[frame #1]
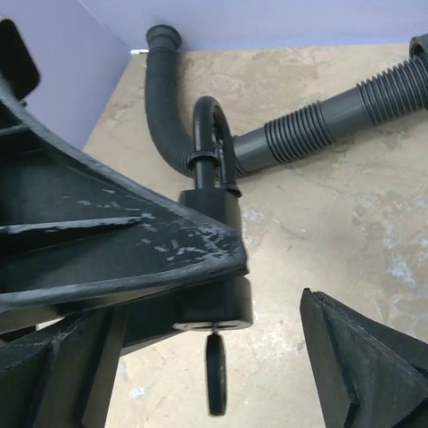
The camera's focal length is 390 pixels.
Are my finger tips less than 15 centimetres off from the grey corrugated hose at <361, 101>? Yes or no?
no

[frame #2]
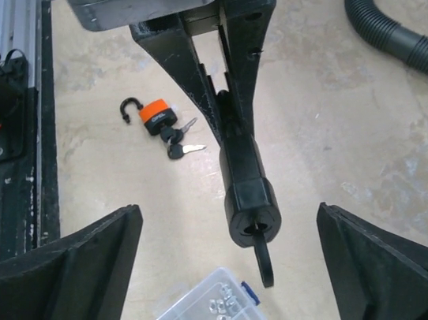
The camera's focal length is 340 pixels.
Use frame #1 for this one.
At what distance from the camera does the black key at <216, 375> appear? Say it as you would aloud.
thirteen centimetres

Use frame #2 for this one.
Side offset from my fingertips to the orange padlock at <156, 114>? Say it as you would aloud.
left ten centimetres

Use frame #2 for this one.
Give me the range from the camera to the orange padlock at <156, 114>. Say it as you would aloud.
forty-nine centimetres

